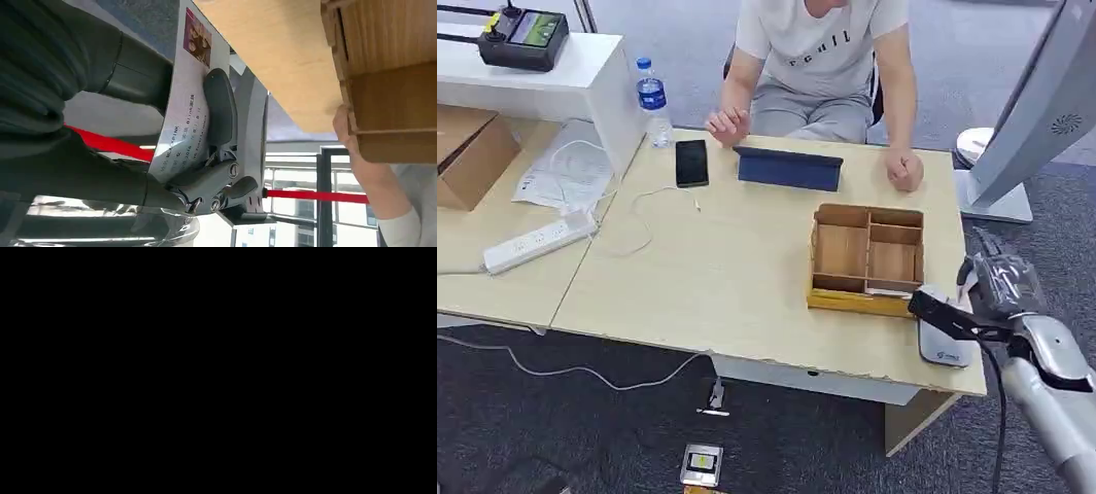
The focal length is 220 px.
Input: Judging from the image, how far is point column 244, row 166 from point column 361, row 236 (cm)?
Output: Approx. 257.2 cm
Input: Judging from the image, how far is point column 319, row 57 from point column 266, row 48 (cm)?
Output: Approx. 7.0 cm
Input: Judging from the image, how far is point column 212, row 217 from point column 322, row 47 (cm)?
Output: Approx. 323.2 cm
Input: Along the viewing direction, how far away is point column 361, row 236 (cm)?
Output: Approx. 276.2 cm
